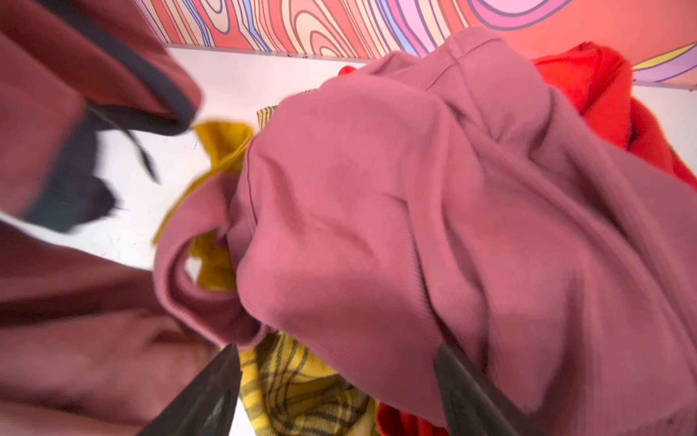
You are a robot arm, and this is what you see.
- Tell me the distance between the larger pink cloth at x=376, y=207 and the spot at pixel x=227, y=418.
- 9.9 centimetres
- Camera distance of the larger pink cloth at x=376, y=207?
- 12.5 centimetres
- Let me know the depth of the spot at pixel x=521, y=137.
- 11.6 centimetres
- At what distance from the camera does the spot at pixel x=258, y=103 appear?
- 41.1 centimetres
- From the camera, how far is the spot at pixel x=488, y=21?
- 34.3 centimetres
